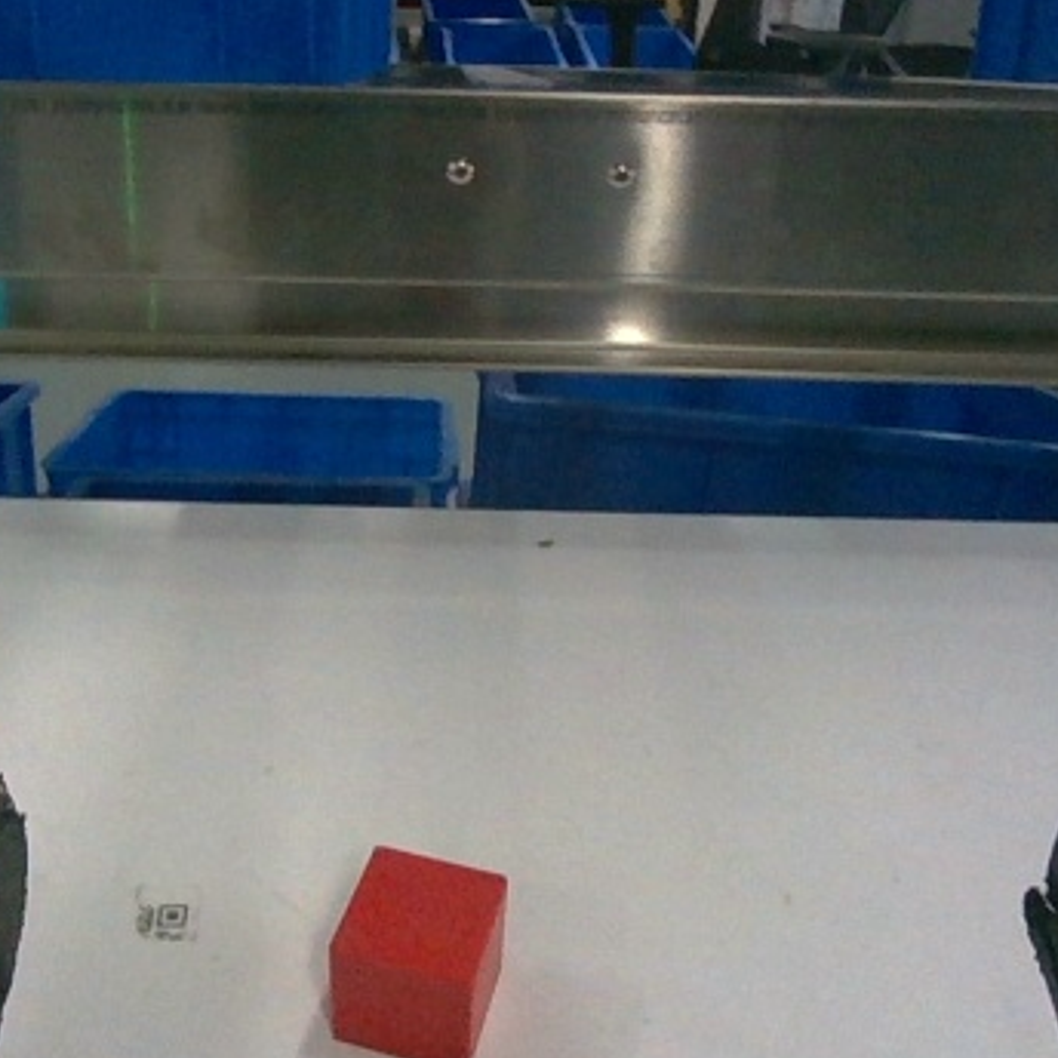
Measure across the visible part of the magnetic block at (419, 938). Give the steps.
Real size ≈ 4.8 cm
Endpoints: (388, 1052), (442, 860)
Size in the image = sqrt((442 - 388)^2 + (1052 - 860)^2) = 199 px
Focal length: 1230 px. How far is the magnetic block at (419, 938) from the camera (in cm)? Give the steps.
Distance from the camera = focal length * real size / size in the image = 1230 * 4.8 / 199 = 29.7 cm
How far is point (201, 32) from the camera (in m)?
0.918
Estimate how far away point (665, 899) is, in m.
0.348
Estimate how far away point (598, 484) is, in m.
0.821
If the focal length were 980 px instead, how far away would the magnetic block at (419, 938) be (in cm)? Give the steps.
Distance from the camera = focal length * real size / size in the image = 980 * 4.8 / 199 = 23.6 cm
